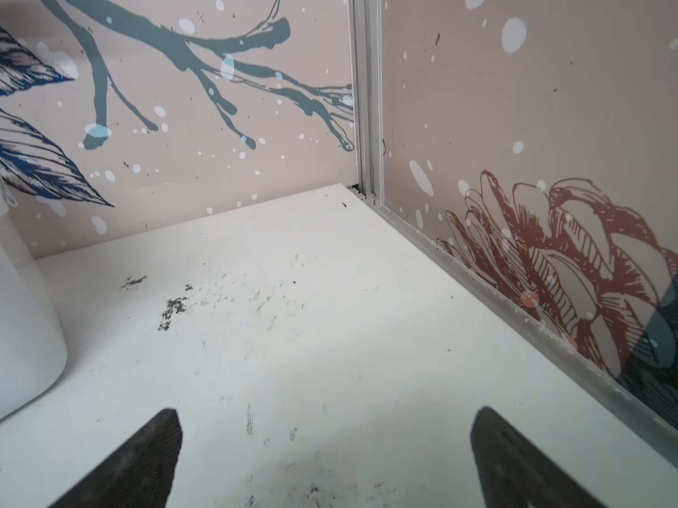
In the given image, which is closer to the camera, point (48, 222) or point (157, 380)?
point (157, 380)

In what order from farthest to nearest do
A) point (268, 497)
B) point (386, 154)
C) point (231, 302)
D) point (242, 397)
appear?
point (386, 154)
point (231, 302)
point (242, 397)
point (268, 497)

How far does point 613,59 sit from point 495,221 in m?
0.15

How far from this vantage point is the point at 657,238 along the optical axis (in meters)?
0.20

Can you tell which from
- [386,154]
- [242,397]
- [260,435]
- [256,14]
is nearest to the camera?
[260,435]

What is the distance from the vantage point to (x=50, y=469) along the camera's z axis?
189 mm

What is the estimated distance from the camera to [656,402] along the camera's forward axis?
23.4 cm

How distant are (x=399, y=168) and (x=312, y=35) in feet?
0.76

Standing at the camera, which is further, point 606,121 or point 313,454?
point 606,121

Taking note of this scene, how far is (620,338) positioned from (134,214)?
0.60 meters

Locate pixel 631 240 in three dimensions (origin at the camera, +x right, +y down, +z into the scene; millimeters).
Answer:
(203, -9, 215)

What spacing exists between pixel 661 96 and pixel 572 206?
0.273 ft

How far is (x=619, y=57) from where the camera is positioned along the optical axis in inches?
7.51

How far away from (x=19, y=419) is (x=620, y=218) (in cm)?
46.6

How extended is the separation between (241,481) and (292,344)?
10.0 cm

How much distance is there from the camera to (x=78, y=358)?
0.26 meters

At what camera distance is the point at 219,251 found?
1.293ft

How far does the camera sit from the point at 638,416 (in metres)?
0.24

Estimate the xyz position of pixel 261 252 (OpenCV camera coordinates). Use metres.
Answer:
(-0.102, -0.002, 0.386)

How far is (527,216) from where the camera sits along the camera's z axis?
0.943 ft

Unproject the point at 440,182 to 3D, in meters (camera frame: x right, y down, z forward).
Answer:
(0.131, -0.088, 0.393)

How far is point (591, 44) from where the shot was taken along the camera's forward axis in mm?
202
